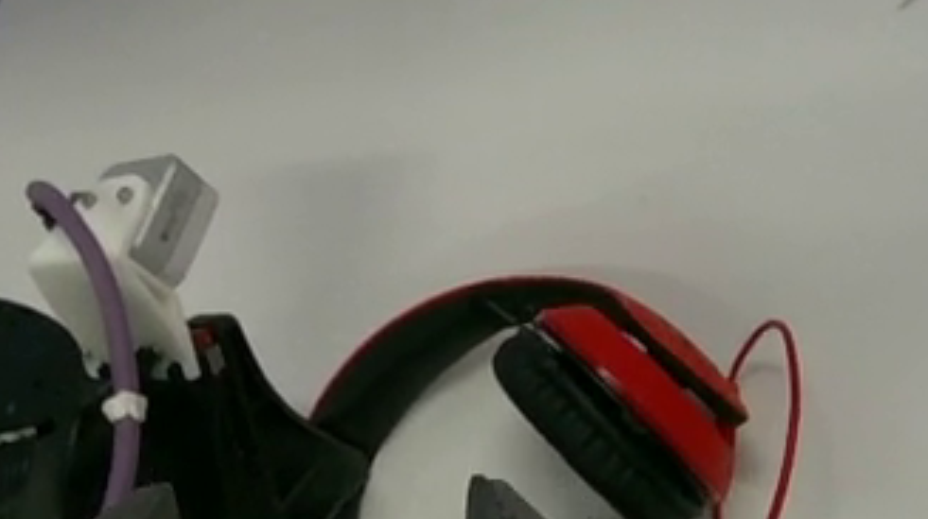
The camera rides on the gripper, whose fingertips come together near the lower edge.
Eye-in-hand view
| Euclidean distance to the headphones located at (622, 395) from fingertips (millimetres) | 212 |
